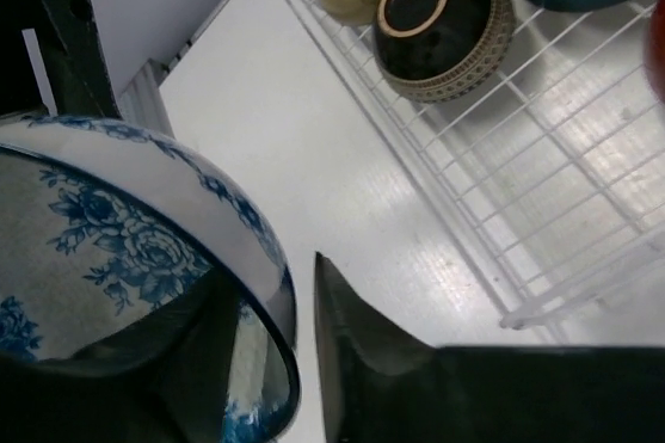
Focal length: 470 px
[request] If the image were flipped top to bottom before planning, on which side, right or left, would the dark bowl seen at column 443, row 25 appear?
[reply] right
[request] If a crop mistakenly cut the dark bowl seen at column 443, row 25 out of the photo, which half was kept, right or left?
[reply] left
